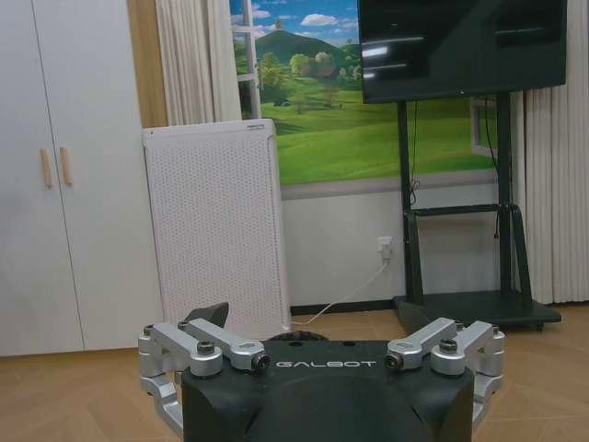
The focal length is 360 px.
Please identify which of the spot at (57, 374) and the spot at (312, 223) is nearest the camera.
Should be the spot at (57, 374).
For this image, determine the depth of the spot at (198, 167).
Looks like 1.55 meters.
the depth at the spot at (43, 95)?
Around 1.60 meters.
